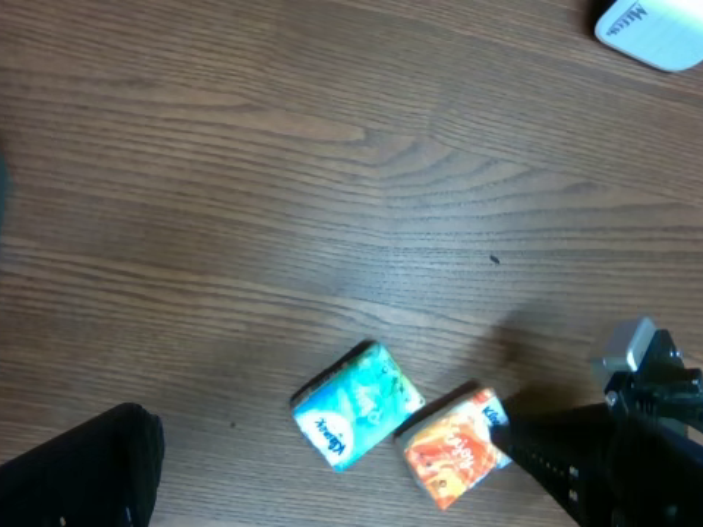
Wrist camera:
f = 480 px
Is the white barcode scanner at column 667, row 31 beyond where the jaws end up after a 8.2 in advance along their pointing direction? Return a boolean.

True

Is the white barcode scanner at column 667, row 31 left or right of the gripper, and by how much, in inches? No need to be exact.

8 in to the right

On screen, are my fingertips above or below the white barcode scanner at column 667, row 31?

Below

